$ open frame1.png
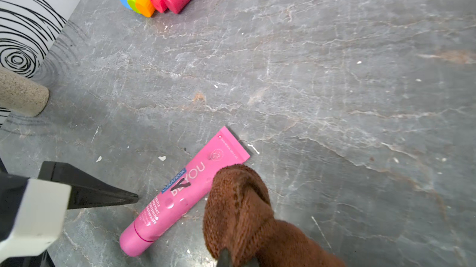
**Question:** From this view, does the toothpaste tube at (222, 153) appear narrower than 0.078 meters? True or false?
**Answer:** true

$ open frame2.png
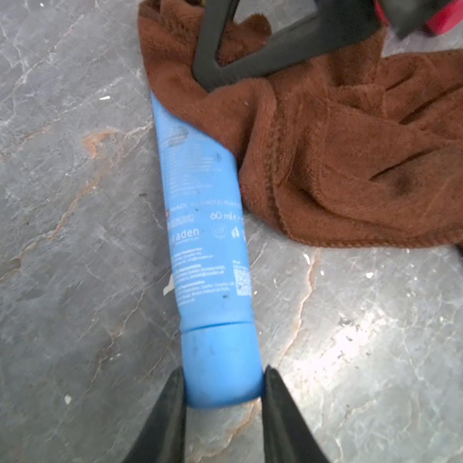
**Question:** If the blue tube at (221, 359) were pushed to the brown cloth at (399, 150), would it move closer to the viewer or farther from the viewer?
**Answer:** farther

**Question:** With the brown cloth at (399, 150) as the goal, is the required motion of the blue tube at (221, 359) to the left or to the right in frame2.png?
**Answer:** right

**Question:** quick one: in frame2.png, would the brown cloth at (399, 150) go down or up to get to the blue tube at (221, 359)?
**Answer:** down

